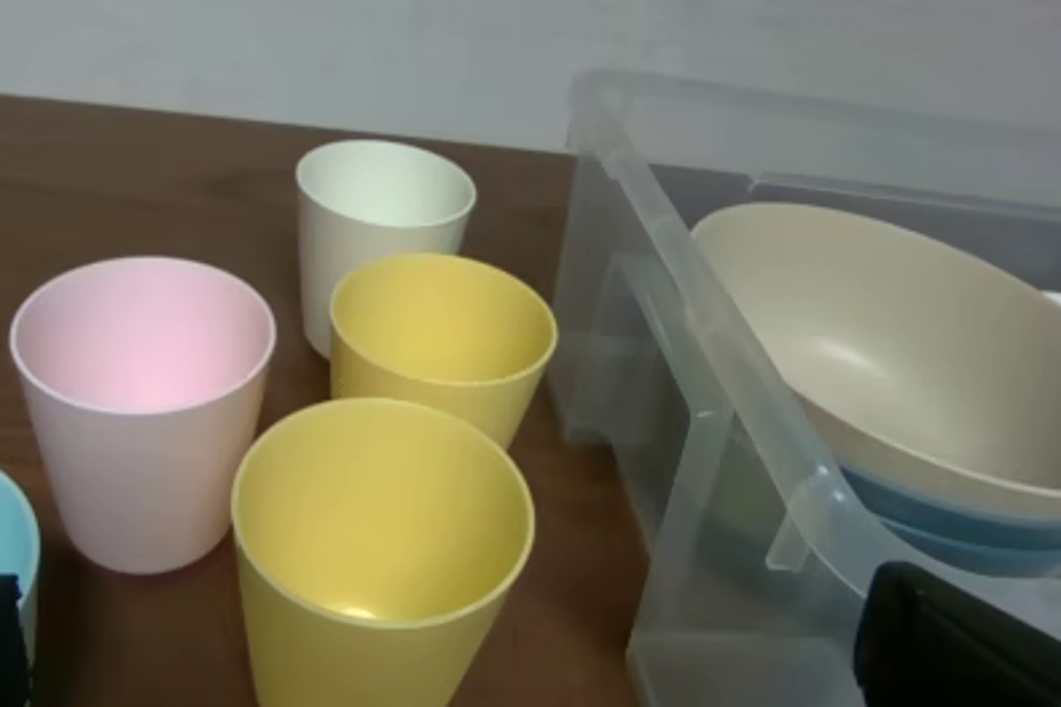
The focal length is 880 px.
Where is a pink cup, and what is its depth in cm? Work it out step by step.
Position in the image: (141, 334)
Edges: (119, 258), (206, 549)
Size in the image = √((206 − 119)² + (549 − 258)²) = 304 px
True size ≈ 9.8 cm
Distance = focal length × true size / size in the image = 880 × 9.8 / 304 = 28.4 cm
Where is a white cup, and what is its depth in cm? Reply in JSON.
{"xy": [385, 194], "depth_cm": 39.0}
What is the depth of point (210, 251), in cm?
45.1
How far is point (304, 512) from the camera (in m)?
0.25
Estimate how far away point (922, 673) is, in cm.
8.3
